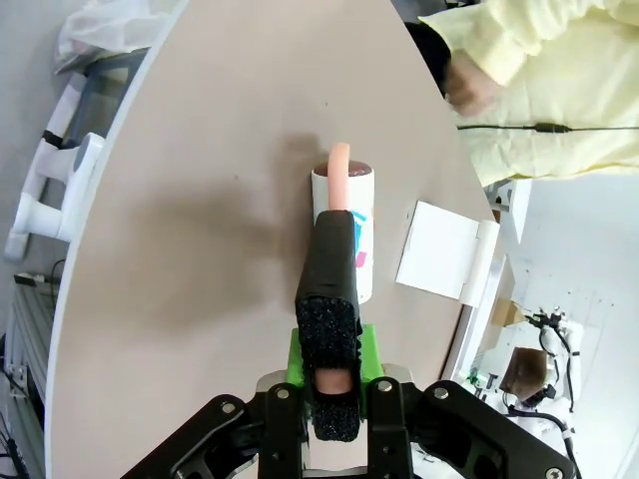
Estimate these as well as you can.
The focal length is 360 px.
camera depth of the point at [136, 198]: 15.8cm.
the point at [392, 342] z-depth: 47.0cm.
range to the point at [159, 374]: 18.9cm.
lens-to-point at [378, 87] distance: 30.1cm.
measured depth of the point at [614, 434]: 255.0cm.
